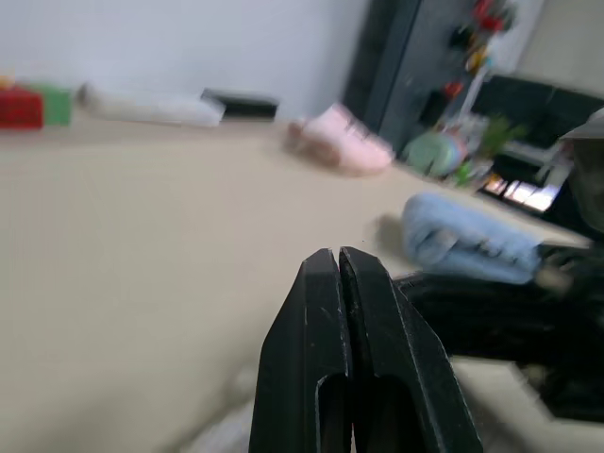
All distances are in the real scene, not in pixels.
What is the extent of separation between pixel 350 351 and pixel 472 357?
10.3cm

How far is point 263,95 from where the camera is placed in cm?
85.7

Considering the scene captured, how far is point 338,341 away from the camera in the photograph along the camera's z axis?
0.062 metres

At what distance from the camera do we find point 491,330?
0.136 m

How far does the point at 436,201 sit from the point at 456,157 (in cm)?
100.8

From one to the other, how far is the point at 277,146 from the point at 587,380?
1.731 feet

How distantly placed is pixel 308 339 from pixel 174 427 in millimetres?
114

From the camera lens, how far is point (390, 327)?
6.4 centimetres

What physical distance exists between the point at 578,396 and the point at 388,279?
0.109 metres

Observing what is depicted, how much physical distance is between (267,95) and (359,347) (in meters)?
0.873

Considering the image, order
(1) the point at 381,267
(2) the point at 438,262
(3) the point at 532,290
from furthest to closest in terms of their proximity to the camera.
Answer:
(2) the point at 438,262 → (3) the point at 532,290 → (1) the point at 381,267

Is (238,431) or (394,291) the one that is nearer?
(394,291)

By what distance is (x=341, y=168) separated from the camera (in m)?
0.551

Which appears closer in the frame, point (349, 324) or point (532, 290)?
point (349, 324)

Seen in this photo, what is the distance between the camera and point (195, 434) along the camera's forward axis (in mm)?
144

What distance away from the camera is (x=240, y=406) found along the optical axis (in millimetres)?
160

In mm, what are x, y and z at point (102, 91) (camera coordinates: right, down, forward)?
(-278, -191, 513)

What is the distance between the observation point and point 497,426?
193 mm

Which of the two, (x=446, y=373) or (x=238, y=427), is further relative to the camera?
(x=238, y=427)

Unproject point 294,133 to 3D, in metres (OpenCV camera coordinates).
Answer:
(-0.011, -0.161, 0.631)

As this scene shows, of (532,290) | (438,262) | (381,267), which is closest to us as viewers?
(381,267)

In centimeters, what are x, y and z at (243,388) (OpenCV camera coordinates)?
(-2.7, 7.4, 17.0)

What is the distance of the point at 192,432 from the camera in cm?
14.4
